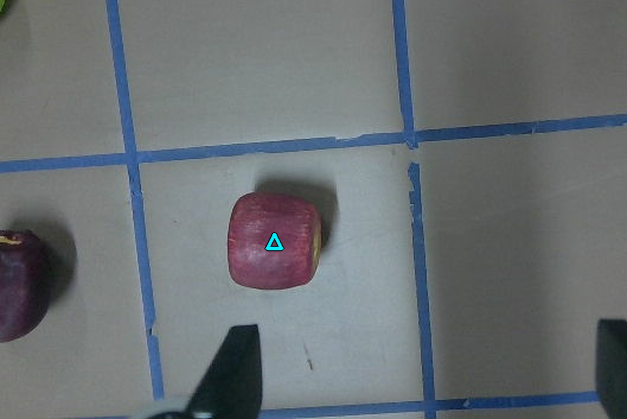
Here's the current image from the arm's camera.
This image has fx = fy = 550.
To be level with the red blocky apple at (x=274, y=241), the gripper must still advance ten inches.
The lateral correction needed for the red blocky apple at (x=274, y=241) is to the left.
